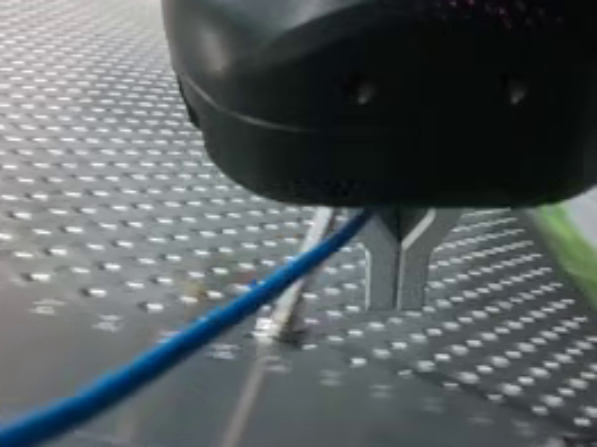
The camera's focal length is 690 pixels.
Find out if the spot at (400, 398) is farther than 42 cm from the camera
No
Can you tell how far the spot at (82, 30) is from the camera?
Around 57.4 cm.
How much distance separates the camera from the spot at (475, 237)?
The camera is 43.9 cm from the spot at (475, 237).
